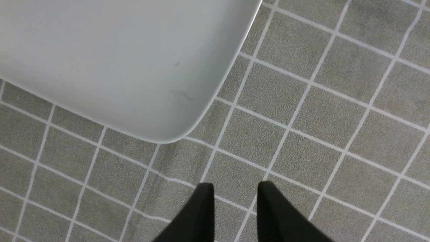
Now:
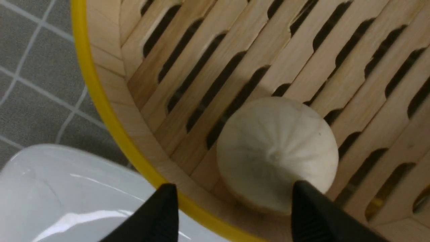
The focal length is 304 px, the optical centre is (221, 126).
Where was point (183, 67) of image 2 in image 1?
out of view
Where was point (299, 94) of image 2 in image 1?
out of view
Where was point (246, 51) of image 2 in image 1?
out of view
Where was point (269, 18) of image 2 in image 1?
out of view
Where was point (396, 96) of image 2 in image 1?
out of view
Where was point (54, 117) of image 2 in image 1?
out of view
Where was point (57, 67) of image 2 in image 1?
out of view
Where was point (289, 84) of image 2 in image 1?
out of view
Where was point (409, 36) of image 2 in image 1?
out of view
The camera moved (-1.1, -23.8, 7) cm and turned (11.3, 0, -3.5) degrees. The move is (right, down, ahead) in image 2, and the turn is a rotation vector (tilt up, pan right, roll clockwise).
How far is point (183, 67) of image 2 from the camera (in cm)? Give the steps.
Match in image 1: out of view, so can't triangulate
Depth by eye ~ 15.6 cm
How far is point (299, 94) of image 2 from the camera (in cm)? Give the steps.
Match in image 1: out of view, so can't triangulate
Depth by eye ~ 15.0 cm
